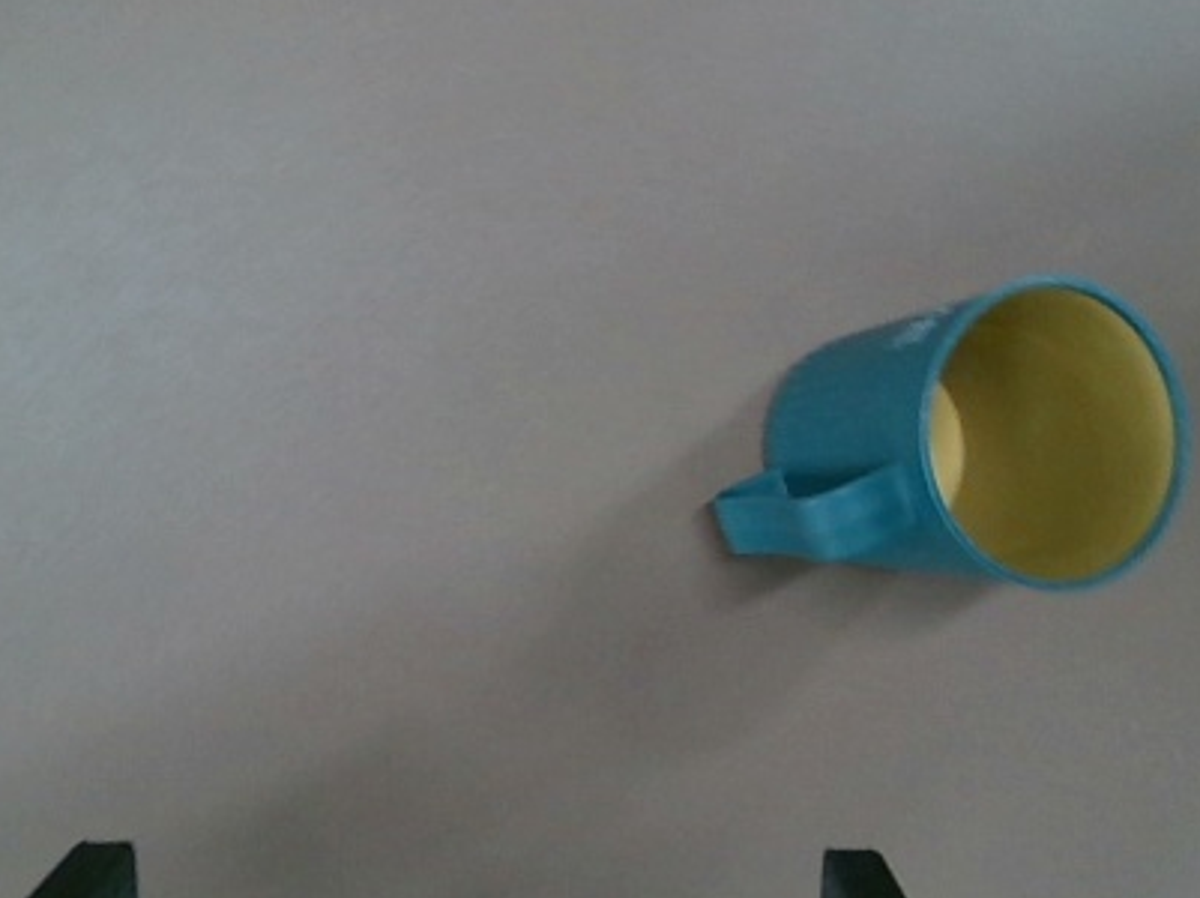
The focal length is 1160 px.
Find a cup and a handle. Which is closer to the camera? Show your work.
Cup: pixel (998, 435), depth: about 34.9 cm
Handle: pixel (797, 516), depth: about 30.2 cm
Compare the depths: 30.2 < 34.9
Closer to the camera: handle
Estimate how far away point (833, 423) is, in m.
0.326
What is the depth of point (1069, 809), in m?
0.402
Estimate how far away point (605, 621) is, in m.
0.357
